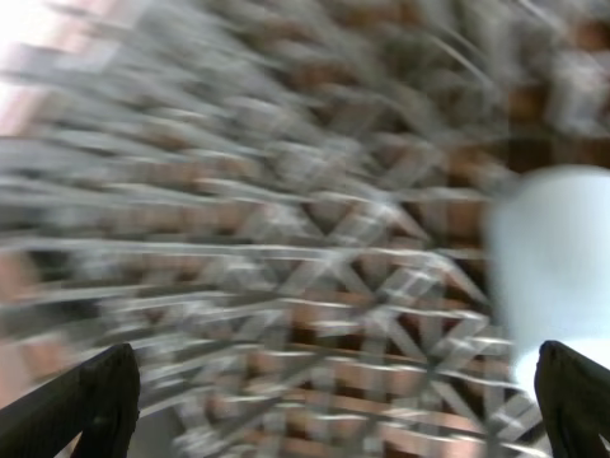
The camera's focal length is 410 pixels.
How far forward of the tool tip is the light-blue cup at [587, 272], along the tool axis?
[A] 82 millimeters [B] 864 millimeters [C] 179 millimeters [D] 393 millimeters
A
How far forward must the end effector still travel before its fingertips draw level with the grey dishwasher rack at [258, 191]?
[A] 108 millimeters [B] 235 millimeters
B
Relative to my fingertips, how far to the side is the grey dishwasher rack at [258, 191]?
[A] 67 millimeters right [B] 67 millimeters left
B
I'm aiming for the light-blue cup at [587, 272]: left or right from here?
[A] right [B] left
A
